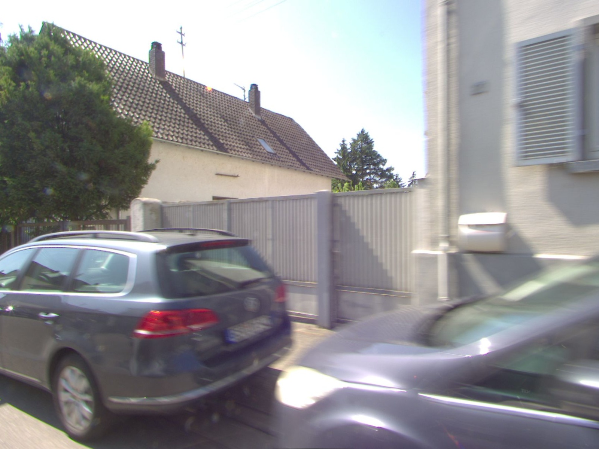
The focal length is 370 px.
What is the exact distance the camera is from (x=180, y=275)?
2.73m

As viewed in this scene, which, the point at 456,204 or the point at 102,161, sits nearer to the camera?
the point at 456,204

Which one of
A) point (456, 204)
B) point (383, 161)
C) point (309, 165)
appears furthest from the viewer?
point (383, 161)

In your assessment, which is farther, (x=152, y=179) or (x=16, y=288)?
(x=152, y=179)

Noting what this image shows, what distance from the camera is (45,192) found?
30.5 ft

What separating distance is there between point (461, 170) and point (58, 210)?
9.75 metres

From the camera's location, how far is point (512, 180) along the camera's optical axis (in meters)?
3.71

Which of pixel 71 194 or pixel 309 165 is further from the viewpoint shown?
pixel 309 165

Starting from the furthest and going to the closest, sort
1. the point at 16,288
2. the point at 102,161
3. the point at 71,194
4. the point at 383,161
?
the point at 383,161 > the point at 102,161 > the point at 71,194 > the point at 16,288

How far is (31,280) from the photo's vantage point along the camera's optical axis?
3.42 m

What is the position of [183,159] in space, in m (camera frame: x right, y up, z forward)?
(-4.44, 2.41, 14.34)

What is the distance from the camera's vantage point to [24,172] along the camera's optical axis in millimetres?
9530

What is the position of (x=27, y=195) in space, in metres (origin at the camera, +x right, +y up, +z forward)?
(-6.70, 0.68, 9.31)

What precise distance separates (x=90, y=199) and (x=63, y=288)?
7.38m

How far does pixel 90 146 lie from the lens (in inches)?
363

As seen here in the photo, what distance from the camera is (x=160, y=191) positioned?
532 inches

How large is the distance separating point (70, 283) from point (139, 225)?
4.72 meters

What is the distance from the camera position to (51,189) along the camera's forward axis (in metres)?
9.12

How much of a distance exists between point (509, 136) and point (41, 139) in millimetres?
9888

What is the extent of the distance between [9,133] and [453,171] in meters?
10.3

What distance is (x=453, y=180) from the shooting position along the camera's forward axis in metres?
4.09

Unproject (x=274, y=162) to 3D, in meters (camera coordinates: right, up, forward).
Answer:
(-1.17, 2.85, 17.77)

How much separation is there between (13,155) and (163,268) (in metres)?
9.27
